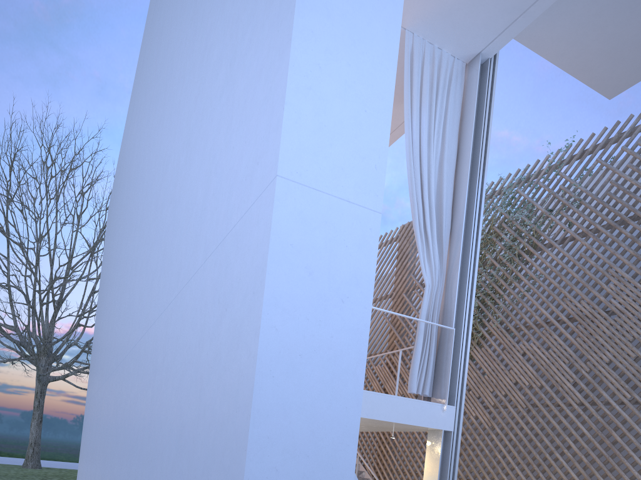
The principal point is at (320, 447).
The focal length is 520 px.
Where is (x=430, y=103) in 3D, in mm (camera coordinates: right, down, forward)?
(722, -2246, 3364)

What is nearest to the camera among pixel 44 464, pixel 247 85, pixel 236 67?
pixel 247 85

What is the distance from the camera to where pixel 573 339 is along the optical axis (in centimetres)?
456

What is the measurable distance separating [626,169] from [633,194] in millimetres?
310

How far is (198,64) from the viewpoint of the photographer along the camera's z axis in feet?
5.16

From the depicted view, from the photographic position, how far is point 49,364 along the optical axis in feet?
41.7

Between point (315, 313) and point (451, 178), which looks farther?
point (451, 178)

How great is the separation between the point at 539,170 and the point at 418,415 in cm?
354

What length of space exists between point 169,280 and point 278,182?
951 mm

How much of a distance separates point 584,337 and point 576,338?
0.41 feet

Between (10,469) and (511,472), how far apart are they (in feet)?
35.9

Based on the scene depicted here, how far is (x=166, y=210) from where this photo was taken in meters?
1.86

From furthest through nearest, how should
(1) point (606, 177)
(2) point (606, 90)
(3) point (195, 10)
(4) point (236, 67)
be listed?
(1) point (606, 177) → (2) point (606, 90) → (3) point (195, 10) → (4) point (236, 67)

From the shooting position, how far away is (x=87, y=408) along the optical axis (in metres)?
6.77

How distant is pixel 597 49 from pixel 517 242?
1.90 meters

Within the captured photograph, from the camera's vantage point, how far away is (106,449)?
126 inches

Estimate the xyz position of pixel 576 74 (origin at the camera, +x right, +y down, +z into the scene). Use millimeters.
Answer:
(1873, -2723, 3763)

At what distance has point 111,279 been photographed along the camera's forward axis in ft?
15.8

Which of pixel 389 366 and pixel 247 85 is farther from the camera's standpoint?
pixel 389 366

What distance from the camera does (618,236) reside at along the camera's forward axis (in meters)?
4.38

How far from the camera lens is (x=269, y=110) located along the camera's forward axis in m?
0.86

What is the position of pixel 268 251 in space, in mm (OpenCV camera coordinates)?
(-80, -297, 784)
